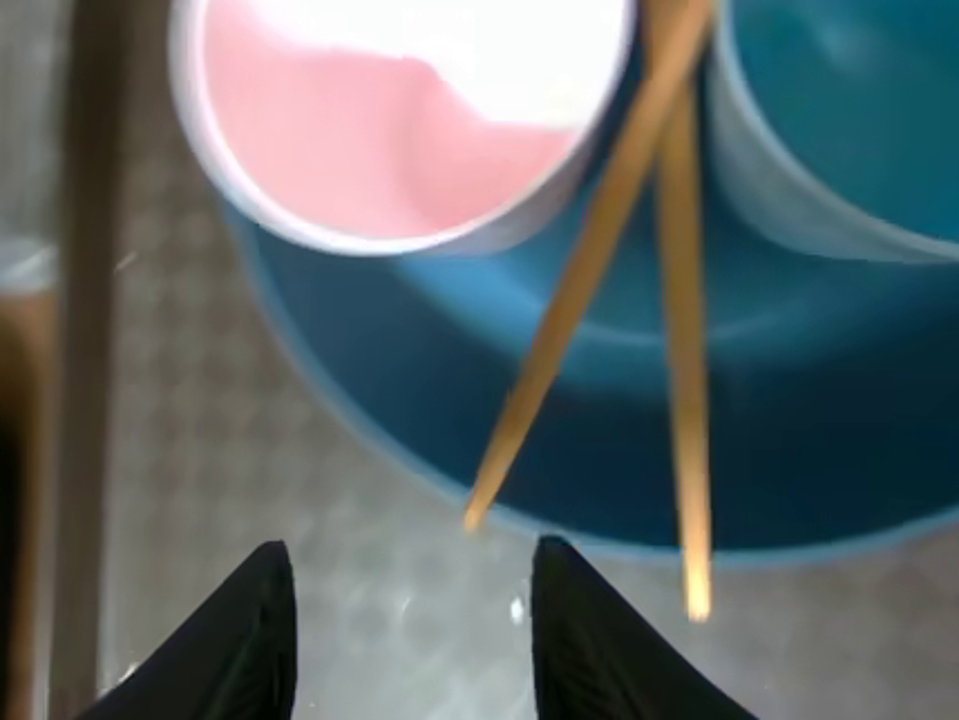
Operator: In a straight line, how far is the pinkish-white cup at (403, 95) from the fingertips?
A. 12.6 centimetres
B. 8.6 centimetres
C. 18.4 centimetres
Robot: B
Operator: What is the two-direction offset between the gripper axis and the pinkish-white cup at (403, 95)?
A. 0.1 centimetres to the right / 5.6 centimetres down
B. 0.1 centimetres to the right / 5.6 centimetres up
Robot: B
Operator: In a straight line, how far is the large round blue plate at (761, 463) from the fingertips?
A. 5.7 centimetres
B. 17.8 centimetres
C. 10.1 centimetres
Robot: C
